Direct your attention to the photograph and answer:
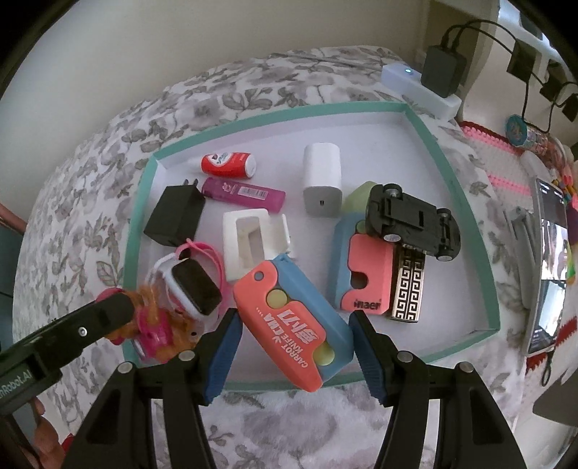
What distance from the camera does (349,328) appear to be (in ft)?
0.35

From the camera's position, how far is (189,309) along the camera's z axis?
127 mm

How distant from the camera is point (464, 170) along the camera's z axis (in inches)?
6.78

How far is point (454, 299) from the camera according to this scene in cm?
13.7

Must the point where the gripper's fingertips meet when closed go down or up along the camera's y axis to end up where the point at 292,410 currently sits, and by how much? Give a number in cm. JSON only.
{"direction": "down", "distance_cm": 7.6}

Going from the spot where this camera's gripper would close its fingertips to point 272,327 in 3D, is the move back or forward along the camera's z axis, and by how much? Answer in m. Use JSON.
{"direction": "back", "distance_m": 0.025}

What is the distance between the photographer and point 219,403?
140 mm

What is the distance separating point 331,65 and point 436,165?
0.26m

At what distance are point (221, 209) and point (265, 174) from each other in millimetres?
51

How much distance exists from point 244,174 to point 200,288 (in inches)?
4.19

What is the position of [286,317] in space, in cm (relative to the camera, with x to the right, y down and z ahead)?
(-0.3, 3.1, 10.5)

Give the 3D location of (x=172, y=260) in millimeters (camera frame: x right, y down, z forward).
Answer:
(-89, 4, 147)

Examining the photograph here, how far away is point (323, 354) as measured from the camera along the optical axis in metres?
0.10

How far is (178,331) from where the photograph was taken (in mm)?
126

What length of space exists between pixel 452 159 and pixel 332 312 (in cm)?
21.2

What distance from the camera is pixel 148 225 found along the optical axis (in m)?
0.17

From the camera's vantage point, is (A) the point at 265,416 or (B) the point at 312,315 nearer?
(B) the point at 312,315

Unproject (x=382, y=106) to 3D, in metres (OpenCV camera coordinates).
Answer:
(0.092, -0.153, 0.180)

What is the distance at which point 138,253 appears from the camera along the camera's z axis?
0.572 feet

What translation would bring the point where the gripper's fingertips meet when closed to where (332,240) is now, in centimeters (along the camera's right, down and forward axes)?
(2.8, -4.7, 3.7)

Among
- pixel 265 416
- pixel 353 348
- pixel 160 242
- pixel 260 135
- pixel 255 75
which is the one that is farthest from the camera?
pixel 255 75

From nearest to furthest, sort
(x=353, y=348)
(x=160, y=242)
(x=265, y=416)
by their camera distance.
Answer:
(x=353, y=348) → (x=265, y=416) → (x=160, y=242)

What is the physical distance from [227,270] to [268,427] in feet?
0.40

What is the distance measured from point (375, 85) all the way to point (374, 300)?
0.29 metres

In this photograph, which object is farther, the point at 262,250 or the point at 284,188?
the point at 284,188

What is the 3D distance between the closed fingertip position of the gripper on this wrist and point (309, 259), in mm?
49

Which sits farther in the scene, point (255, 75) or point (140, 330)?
point (255, 75)
